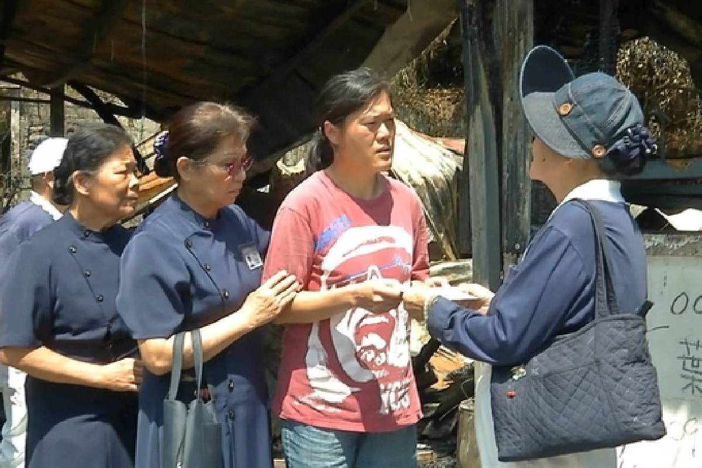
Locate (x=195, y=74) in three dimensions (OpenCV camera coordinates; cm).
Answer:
(-103, -106, 599)

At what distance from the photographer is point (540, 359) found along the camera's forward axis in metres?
2.09

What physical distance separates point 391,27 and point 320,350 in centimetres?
253

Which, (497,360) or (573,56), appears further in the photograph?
(573,56)

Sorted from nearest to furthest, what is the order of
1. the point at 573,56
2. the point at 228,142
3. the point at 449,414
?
the point at 228,142, the point at 573,56, the point at 449,414

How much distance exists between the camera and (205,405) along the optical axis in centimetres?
238

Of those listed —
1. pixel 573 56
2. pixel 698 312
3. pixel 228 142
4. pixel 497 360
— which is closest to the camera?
pixel 497 360

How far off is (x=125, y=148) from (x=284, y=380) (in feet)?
2.87

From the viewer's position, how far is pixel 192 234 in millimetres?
2496

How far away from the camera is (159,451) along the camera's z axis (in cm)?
243

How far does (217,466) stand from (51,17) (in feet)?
12.2

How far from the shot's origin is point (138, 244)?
7.94ft

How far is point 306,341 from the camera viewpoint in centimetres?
255

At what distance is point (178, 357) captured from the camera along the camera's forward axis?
92.9 inches

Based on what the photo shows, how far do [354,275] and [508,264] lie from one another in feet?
4.14

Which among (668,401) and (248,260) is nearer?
(248,260)

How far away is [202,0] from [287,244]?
283 cm

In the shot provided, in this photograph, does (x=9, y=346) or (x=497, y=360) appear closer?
(x=497, y=360)

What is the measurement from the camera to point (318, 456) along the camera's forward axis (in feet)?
8.16

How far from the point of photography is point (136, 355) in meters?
2.73

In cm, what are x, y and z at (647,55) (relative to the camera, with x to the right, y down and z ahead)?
(252, -151, 766)

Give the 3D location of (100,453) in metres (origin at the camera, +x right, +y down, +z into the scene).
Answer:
(-0.73, 0.64, 2.63)

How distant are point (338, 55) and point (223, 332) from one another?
11.1 feet
